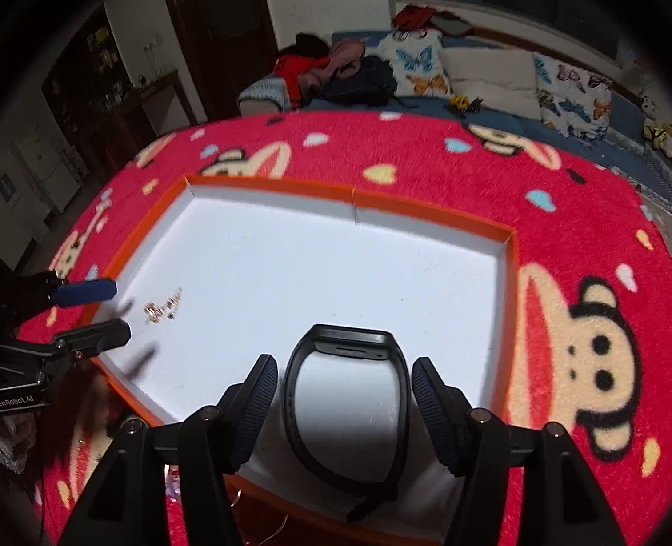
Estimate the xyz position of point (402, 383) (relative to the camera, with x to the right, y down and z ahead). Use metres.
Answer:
(0.036, 0.059, 0.136)

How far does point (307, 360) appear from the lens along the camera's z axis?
153mm

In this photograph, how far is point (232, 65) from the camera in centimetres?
161.1

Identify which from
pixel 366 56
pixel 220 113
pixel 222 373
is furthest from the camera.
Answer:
pixel 220 113

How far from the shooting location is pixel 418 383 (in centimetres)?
10.8

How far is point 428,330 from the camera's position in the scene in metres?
0.15

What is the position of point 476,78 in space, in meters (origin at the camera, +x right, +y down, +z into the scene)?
(0.766, -1.101, 1.089)

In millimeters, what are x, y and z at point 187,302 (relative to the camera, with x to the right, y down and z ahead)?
(-115, 22, 189)

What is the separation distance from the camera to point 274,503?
9.7 centimetres

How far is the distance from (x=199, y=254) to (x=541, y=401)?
27.8 cm

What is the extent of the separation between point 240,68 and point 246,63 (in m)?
0.07

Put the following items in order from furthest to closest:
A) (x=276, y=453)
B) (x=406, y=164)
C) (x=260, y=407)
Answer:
1. (x=406, y=164)
2. (x=276, y=453)
3. (x=260, y=407)

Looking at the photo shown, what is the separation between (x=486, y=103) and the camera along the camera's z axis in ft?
3.56

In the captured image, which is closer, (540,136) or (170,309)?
(170,309)

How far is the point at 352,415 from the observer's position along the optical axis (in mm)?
132

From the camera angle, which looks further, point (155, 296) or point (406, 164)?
point (406, 164)

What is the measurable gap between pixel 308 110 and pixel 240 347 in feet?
4.18

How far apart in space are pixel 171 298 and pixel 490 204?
0.28 m

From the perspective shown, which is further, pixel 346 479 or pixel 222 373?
pixel 222 373

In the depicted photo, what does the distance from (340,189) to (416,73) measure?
1458mm

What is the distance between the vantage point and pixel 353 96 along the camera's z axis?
109.2 centimetres

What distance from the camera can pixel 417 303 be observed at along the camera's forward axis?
0.545ft

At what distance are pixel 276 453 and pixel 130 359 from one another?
0.14 metres
